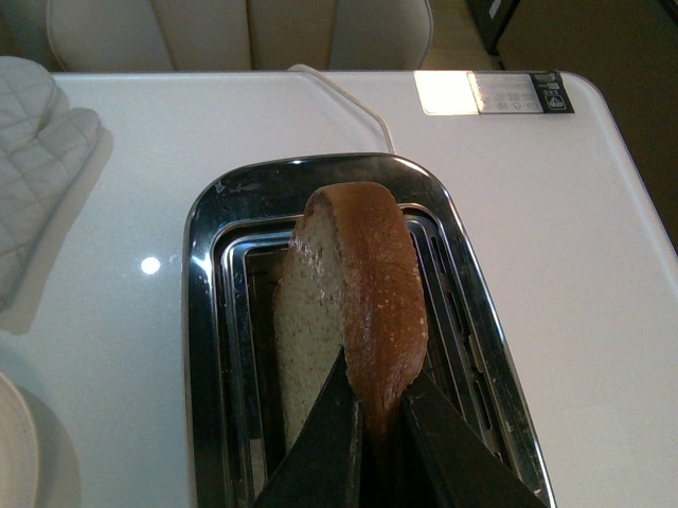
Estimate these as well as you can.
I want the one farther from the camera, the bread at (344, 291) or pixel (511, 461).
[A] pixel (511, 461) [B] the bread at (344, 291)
A
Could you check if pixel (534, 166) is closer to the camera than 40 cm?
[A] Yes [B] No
B
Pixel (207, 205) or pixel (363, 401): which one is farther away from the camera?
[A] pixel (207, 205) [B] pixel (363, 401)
A
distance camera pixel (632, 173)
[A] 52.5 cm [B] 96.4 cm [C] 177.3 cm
A
